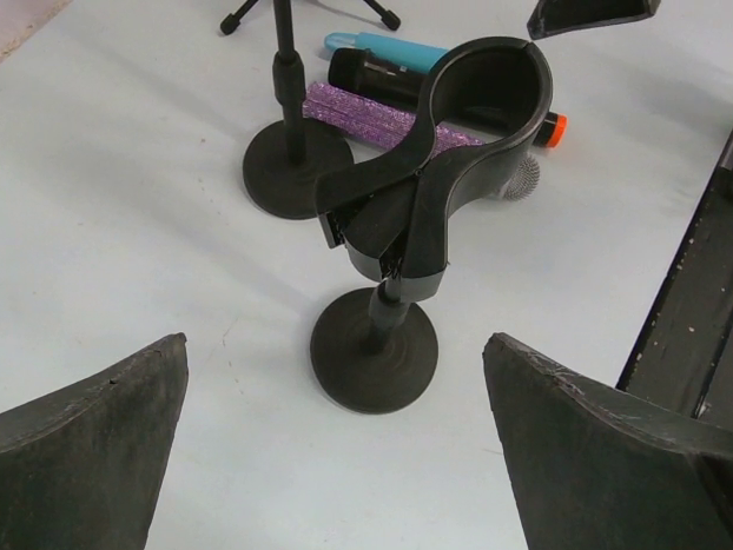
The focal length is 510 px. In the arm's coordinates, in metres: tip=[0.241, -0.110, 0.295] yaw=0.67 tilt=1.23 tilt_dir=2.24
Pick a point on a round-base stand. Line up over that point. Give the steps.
Round-base stand: at (375, 383)
Going straight down, the gripper lands at: (339, 430)
Gap right in the picture ≈ 0.031 m
Gap up in the picture ≈ 0.037 m
Picture right, in the arm's axes = (cos(yaw), sin(yaw)) = (cos(0.67), sin(0.67)) = (0.784, 0.621)
Picture up, in the arm's axes = (-sin(yaw), cos(yaw)) = (-0.621, 0.784)
Move = gap right × picture right + gap up × picture up = 0.031 × (0.784, 0.621) + 0.037 × (-0.621, 0.784) = (0.001, 0.048) m
Target = tip + move = (0.241, -0.110) + (0.001, 0.048) = (0.242, -0.062) m
Length of the move = √(0.001² + 0.048²) = 0.048 m
Lined up already (within 0.02 m)? 0.048 ≥ 0.02, so no
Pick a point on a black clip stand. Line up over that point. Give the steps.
Black clip stand: at (299, 150)
Going straight down, the gripper lands at: (339, 430)
Gap right in the picture ≈ -0.034 m
Gap up in the picture ≈ 0.247 m
Picture right, in the arm's axes = (cos(yaw), sin(yaw)) = (cos(0.67), sin(0.67)) = (0.784, 0.621)
Picture up, in the arm's axes = (-sin(yaw), cos(yaw)) = (-0.621, 0.784)
Move = gap right × picture right + gap up × picture up = -0.034 × (0.784, 0.621) + 0.247 × (-0.621, 0.784) = (-0.180, 0.173) m
Target = tip + move = (0.241, -0.110) + (-0.180, 0.173) = (0.061, 0.063) m
Length of the move = √((-0.180)² + 0.173²) = 0.250 m
Lined up already (within 0.02 m)? 0.250 ≥ 0.02, so no
